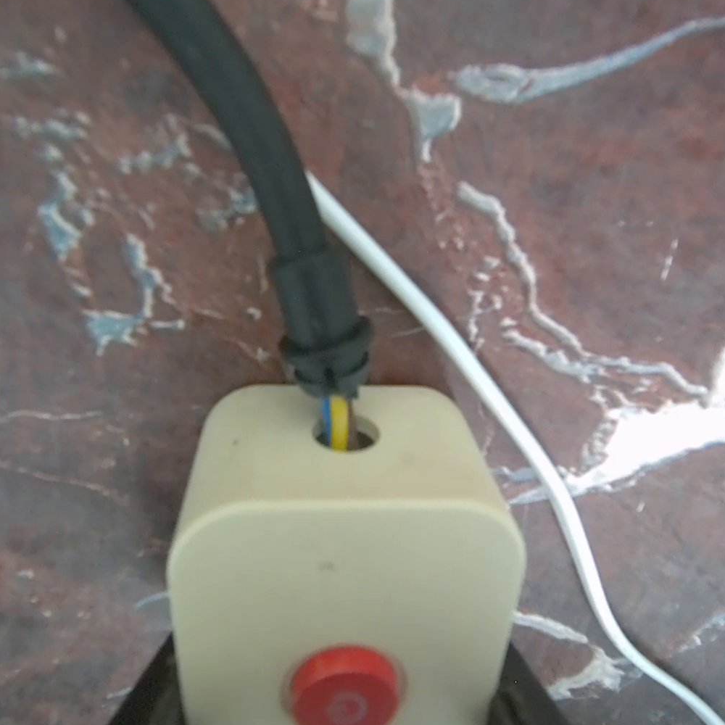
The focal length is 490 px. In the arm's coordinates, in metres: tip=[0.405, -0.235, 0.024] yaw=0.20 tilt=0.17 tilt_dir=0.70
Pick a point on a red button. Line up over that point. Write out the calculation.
Red button: at (342, 689)
Going straight down, the gripper lands at: (333, 629)
Offset right in the image ≈ -0.002 m
Offset up in the image ≈ 0.019 m (measured in the arm's xy plane; from this camera angle, the point appears below the landing spot)
Image right, in the arm's axes = (cos(yaw), sin(yaw)) = (cos(0.20), sin(0.20)) = (0.980, 0.199)
Image up, in the arm's axes = (-sin(yaw), cos(yaw)) = (-0.199, 0.980)
Move = offset right · image right + offset up · image up = -0.002 · (0.980, 0.199) + 0.019 · (-0.199, 0.980) = (-0.006, 0.018) m
New position = tip + move = (0.405, -0.235) + (-0.006, 0.018) = (0.399, -0.217) m
Length of the move = √((-0.006)² + 0.018²) = 0.019 m
Already lined up (within 0.02 m)? 0.019 < 0.02, so yes
